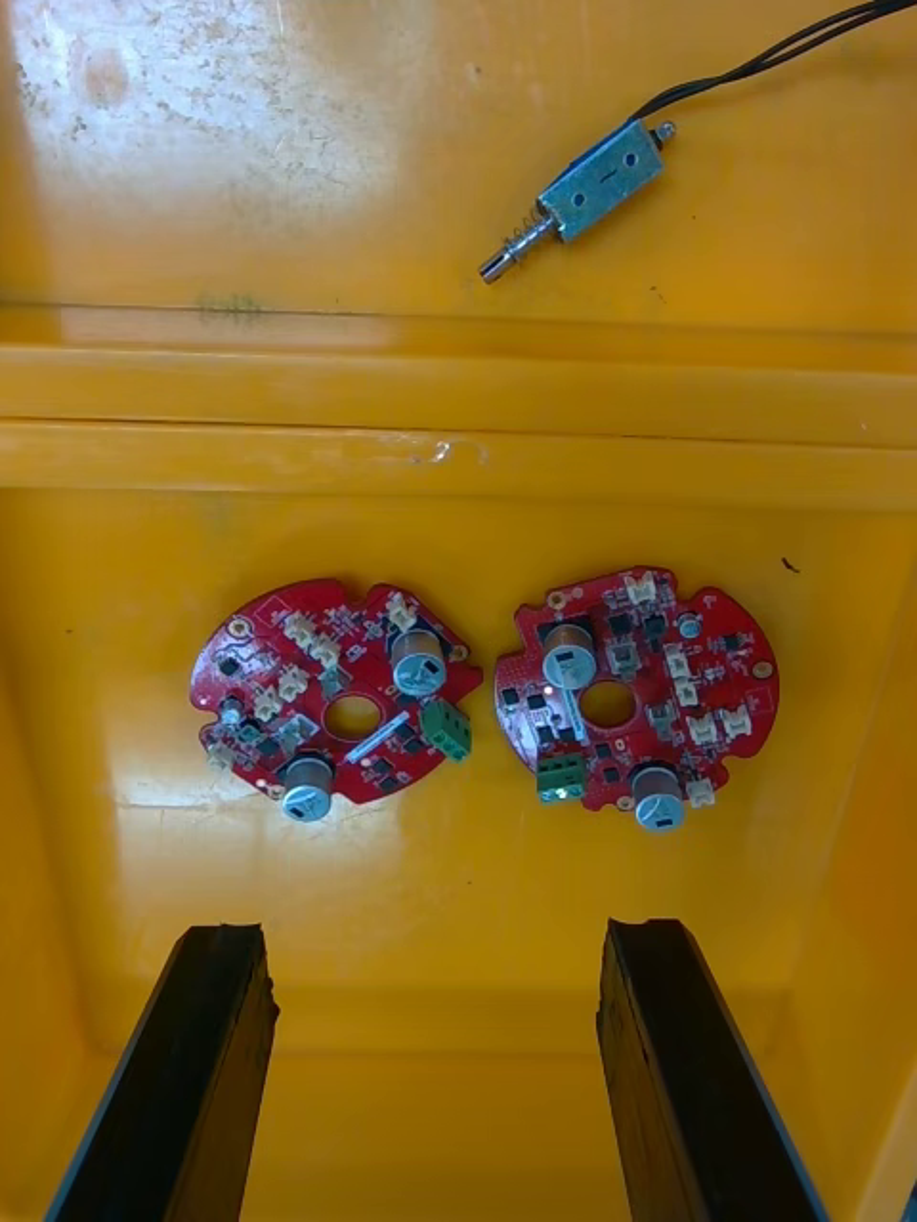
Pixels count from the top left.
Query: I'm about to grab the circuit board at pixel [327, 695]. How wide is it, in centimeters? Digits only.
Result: 9.6
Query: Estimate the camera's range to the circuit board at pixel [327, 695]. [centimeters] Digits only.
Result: 24.7
